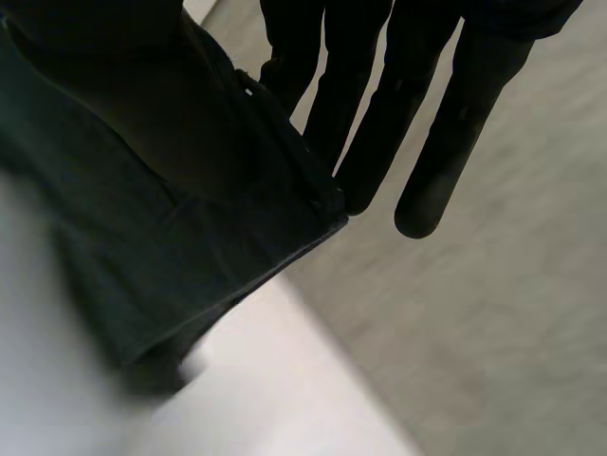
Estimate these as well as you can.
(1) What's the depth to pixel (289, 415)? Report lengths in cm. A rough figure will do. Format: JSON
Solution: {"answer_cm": 47}
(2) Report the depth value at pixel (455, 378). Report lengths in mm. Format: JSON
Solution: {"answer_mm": 619}
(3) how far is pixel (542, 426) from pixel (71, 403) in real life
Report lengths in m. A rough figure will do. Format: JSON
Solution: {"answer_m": 0.62}
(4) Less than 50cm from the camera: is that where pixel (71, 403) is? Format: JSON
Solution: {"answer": true}
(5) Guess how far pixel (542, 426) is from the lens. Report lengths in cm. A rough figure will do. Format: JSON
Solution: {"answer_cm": 55}
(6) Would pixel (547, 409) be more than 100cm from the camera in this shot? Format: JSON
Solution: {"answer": false}
